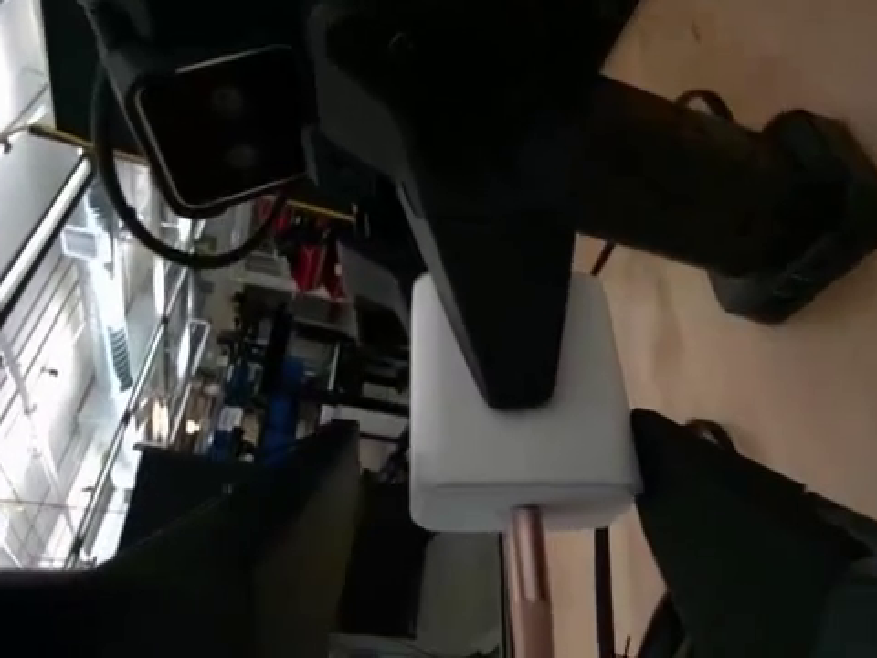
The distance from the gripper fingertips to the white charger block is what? 1.8 centimetres
